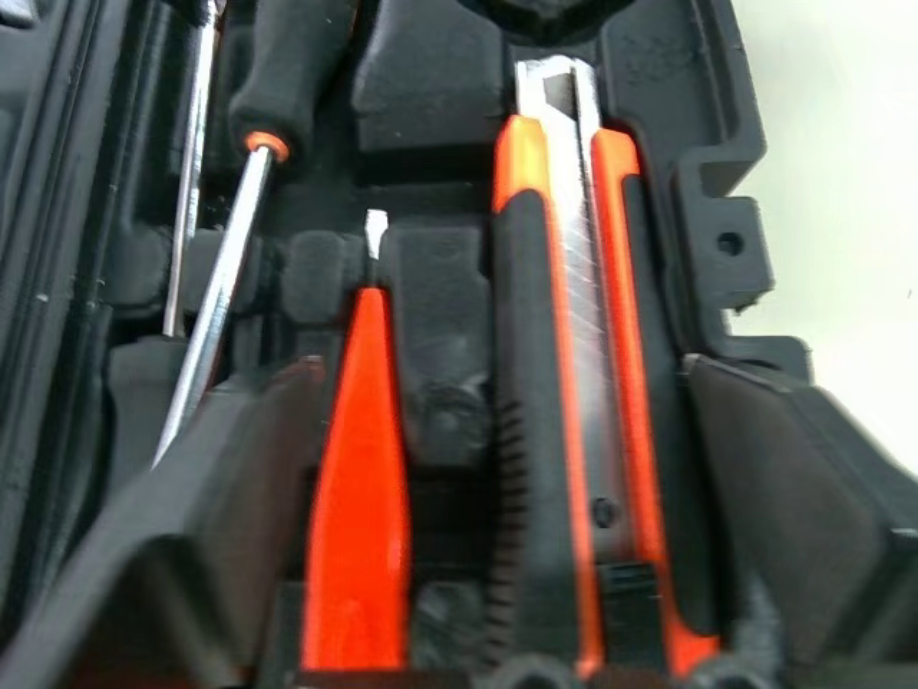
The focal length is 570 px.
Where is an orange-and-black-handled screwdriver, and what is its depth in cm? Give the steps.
Pixel: (359, 546)
Edges: (321, 477), (407, 481)
Size in pixels = √((407 − 321)² + (481 − 477)²) = 86 px
True size ≈ 1.6 cm
Depth = focal length × true size ÷ size in pixels = 570 × 1.6 ÷ 86 = 10.6 cm
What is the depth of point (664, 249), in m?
0.108
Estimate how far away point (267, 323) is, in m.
0.115
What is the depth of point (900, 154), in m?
0.133
